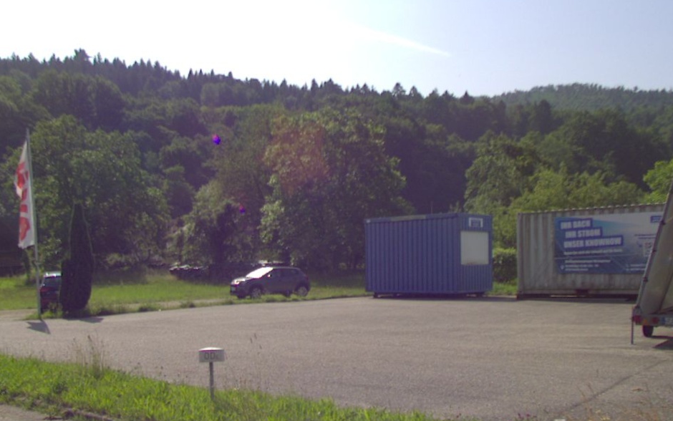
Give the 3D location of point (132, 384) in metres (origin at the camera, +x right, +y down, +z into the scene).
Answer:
(-2.65, 2.19, 8.93)

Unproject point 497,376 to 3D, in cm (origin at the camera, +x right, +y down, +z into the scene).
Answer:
(206, 208, 932)

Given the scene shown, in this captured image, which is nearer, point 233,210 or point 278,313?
point 278,313

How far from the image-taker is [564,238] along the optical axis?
23004mm

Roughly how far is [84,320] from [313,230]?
96.2ft

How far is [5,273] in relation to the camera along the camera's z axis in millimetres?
76170

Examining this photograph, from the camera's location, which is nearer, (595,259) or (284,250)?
(595,259)

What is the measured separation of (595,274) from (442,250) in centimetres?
518

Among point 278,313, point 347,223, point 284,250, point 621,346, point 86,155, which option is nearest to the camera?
point 621,346

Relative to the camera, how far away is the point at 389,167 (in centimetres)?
5210

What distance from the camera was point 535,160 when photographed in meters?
67.7

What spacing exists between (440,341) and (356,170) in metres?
38.5

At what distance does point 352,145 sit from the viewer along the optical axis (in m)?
51.4

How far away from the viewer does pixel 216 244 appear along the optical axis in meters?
55.9

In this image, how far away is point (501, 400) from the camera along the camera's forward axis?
8097mm

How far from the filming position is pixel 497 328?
50.8 ft

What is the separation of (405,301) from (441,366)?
1515 centimetres

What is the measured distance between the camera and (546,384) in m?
8.87

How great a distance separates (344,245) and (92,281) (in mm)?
29042

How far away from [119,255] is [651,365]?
212 feet

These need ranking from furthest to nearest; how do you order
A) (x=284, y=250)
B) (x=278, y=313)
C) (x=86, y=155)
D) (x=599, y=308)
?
(x=86, y=155), (x=284, y=250), (x=278, y=313), (x=599, y=308)

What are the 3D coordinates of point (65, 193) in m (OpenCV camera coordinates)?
(-27.45, -1.77, 70.50)

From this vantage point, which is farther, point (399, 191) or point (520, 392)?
point (399, 191)
